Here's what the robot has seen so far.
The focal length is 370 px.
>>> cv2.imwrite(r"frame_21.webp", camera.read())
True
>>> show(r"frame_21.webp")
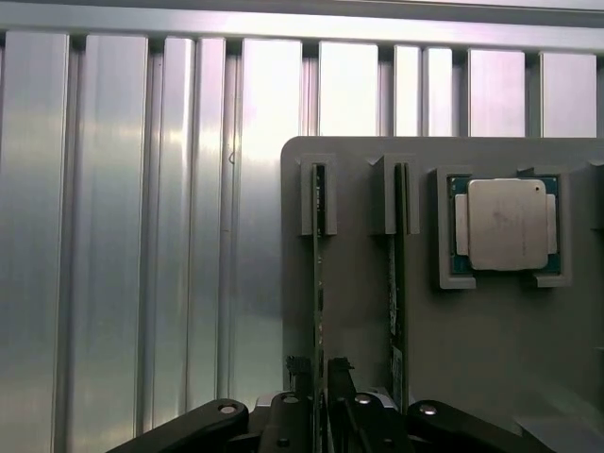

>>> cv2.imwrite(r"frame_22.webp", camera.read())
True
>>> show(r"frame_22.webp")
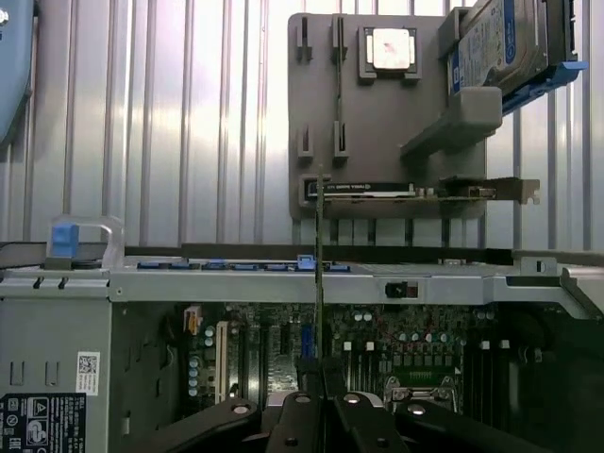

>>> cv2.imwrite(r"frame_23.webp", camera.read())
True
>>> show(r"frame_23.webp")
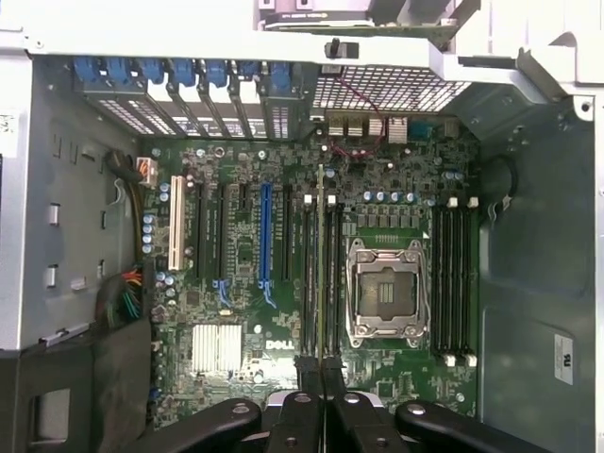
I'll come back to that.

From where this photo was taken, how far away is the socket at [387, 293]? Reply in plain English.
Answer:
From the lens, the socket at [387, 293] is about 353 mm away.
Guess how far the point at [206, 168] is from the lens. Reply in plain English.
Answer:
The z-distance from the camera to the point at [206, 168] is 353 mm.
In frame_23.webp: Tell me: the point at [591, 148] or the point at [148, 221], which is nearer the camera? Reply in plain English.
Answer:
Between the point at [591, 148] and the point at [148, 221], the one that comes first in depth is the point at [591, 148].
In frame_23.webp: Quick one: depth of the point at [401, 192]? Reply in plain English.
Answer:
The point at [401, 192] is at a depth of 360 mm.
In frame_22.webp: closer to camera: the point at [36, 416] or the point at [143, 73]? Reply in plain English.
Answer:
Measured from the camera, the closer of the point at [36, 416] and the point at [143, 73] is the point at [36, 416].
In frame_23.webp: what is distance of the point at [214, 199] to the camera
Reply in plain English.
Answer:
From the lens, the point at [214, 199] is about 353 mm away.
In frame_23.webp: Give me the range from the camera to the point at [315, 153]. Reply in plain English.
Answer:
The camera's distance to the point at [315, 153] comes out to 358 mm.
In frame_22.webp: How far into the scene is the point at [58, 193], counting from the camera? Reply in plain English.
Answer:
The camera sees the point at [58, 193] at a depth of 379 mm.
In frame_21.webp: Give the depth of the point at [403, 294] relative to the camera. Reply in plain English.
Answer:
The depth of the point at [403, 294] is 159 mm.
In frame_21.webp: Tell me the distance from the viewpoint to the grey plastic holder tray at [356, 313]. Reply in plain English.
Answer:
Looking through the camera, the grey plastic holder tray at [356, 313] is about 181 mm away.
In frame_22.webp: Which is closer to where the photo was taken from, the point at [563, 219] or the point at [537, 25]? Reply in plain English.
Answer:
For the point at [563, 219] versus the point at [537, 25], closer to the camera is the point at [537, 25].
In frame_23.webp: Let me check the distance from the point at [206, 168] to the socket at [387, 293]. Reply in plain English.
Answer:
The distance of the point at [206, 168] from the socket at [387, 293] is about 208 mm.
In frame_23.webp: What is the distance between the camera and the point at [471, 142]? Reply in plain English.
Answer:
The camera's distance to the point at [471, 142] comes out to 365 mm.
